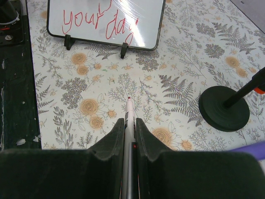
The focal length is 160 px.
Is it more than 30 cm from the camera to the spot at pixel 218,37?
yes
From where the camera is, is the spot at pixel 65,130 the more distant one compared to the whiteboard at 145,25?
no
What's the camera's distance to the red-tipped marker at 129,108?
17.0 cm
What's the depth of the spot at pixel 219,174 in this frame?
3.1 cm
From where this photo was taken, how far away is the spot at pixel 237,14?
56.6 cm
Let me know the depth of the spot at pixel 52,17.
42.1 cm
